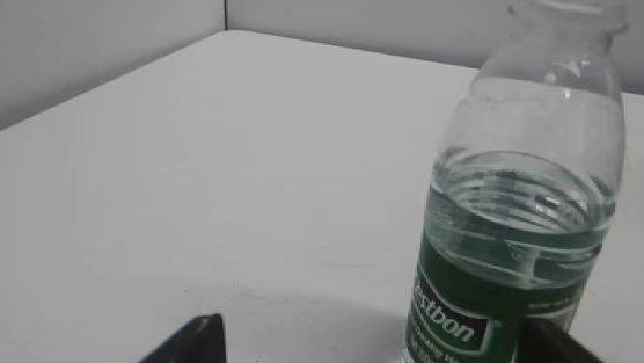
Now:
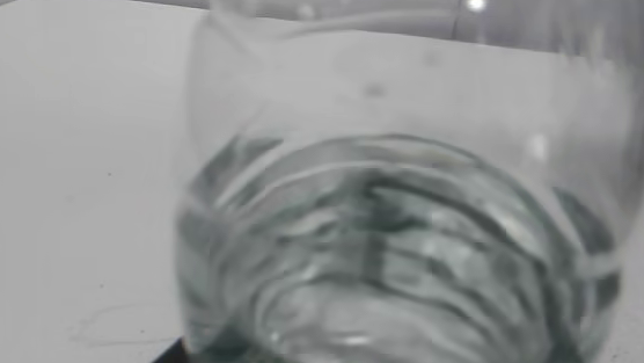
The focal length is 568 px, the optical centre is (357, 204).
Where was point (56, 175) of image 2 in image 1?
[273, 166]
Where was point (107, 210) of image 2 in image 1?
[310, 189]
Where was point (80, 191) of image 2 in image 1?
[291, 177]
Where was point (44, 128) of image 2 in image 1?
[258, 134]
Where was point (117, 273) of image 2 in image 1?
[325, 226]
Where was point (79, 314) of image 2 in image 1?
[308, 246]
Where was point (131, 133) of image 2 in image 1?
[315, 141]
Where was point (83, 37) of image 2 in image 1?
[266, 67]
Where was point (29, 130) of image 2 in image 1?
[248, 135]
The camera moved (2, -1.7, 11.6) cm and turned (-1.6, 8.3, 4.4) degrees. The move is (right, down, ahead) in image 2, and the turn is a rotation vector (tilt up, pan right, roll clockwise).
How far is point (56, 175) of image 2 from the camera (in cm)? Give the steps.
Same point in image 1: (273, 166)
Lens distortion: small
With the camera's turn undone = (273, 166) rotated by (1.6, -8.3, -4.4) degrees = (183, 159)
Shift in x = 183 - 56 = 127 px
Pixels from centre = 183 - 357 = -174 px
Depth = (focal length · move right - pixels from centre · move ahead) / shift = (568 · 2 - (-174) · 11.6) / 127 = (1136 - (-2018.4)) / 127 = 3154.4 / 127 = 24.8 cm
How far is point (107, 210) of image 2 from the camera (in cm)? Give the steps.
Same point in image 1: (310, 189)
Lens distortion: small
With the camera's turn undone = (310, 189) rotated by (1.6, -8.3, -4.4) degrees = (224, 180)
Shift in x = 224 - 107 = 117 px
Pixels from centre = 224 - 357 = -133 px
Depth = (focal length · move right - pixels from centre · move ahead) / shift = (568 · 2 - (-133) · 11.6) / 117 = (1136 - (-1542.8)) / 117 = 2678.8 / 117 = 22.9 cm
